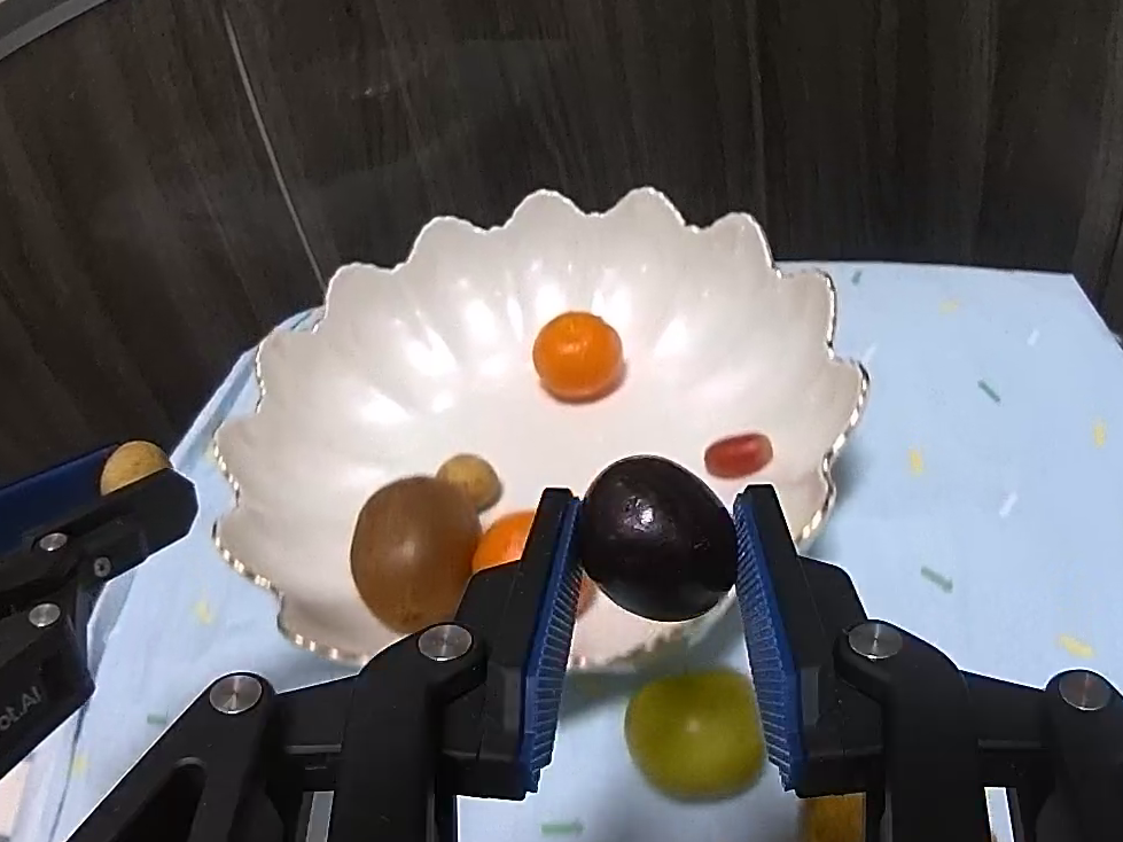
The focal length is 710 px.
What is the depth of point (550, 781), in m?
0.212
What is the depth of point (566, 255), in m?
0.394
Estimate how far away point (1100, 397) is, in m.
0.307
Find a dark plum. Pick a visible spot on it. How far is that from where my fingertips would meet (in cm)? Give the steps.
Where the fingertips would meet: at (660, 517), depth ≈ 12.9 cm
Dark plum: at (659, 540), depth ≈ 10.7 cm
Forward = object depth − fingertip depth = 10.7 − 12.9 = -2.2 cm
Right of the fingertips ≈ 0.0 cm
Down from the fingertips ≈ -0.2 cm
Distance = √(forward² + right² + down²) = √((-2.2)² + 0.0² + (-0.2)²) = 2.2 cm
